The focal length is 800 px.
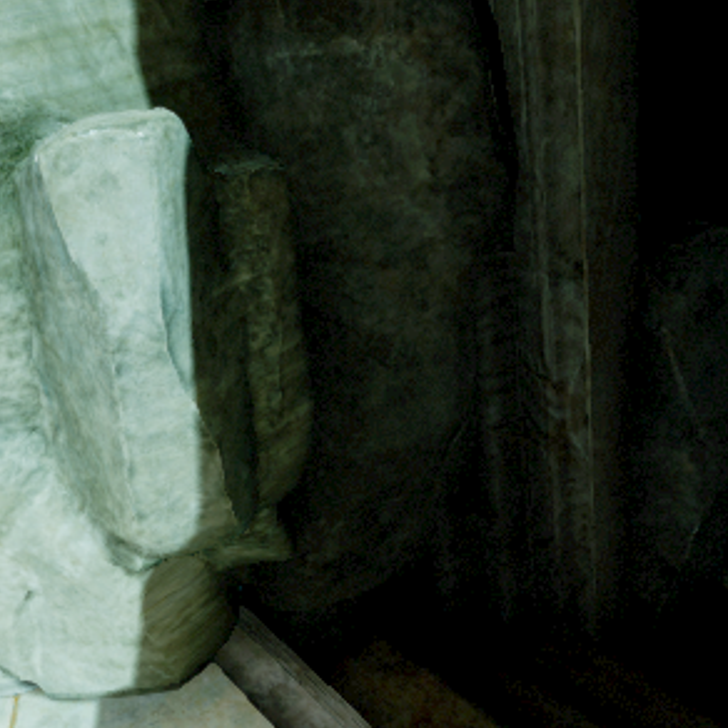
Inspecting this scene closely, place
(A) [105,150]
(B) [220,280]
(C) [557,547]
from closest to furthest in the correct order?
(A) [105,150] → (B) [220,280] → (C) [557,547]

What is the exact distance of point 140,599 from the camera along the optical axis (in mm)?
3852

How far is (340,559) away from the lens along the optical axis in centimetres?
442

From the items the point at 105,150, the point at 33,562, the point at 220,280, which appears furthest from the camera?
the point at 33,562

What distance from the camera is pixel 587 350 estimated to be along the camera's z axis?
3.91 m

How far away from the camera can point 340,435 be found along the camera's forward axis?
13.3ft

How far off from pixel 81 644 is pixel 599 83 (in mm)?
3589

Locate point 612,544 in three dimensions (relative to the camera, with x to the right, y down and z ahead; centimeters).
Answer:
(130, 96, 449)

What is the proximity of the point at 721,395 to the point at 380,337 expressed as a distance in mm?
1713

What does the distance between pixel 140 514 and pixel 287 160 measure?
5.25 ft

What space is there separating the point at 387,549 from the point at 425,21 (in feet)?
8.99

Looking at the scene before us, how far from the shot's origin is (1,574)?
365 cm

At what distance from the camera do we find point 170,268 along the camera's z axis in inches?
107

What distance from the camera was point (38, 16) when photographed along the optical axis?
8.69 ft

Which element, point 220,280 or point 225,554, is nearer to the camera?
point 220,280

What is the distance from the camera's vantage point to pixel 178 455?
9.96 feet

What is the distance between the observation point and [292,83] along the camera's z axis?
3.23 m

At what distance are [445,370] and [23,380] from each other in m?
2.03

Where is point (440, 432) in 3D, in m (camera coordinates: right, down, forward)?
(0.38, 0.36, 4.30)

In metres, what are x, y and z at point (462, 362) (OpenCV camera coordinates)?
(0.48, -0.01, 4.12)

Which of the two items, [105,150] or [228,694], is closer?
[105,150]

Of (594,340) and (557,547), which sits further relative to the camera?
(557,547)

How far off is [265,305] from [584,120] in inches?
60.4
